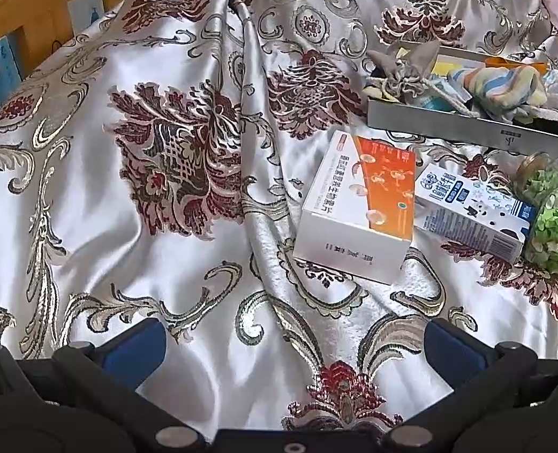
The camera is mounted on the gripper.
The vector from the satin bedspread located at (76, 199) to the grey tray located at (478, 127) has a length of 398 millimetres.
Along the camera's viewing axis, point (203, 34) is 434 millimetres out.
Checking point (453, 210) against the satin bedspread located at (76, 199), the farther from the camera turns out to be point (453, 210).
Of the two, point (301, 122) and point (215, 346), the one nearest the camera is point (215, 346).
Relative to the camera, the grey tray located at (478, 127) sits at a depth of 397 millimetres.
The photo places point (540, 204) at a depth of 298 millimetres.
